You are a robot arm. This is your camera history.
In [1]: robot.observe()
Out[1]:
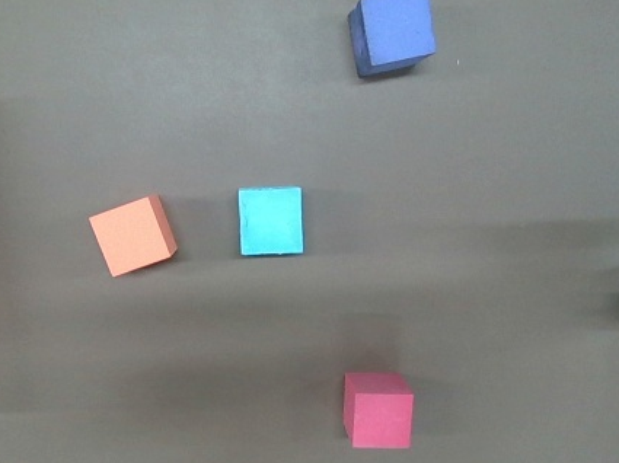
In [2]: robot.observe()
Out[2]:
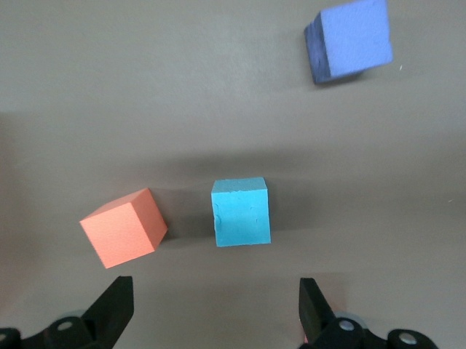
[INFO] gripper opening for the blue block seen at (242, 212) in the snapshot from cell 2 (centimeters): 5.8
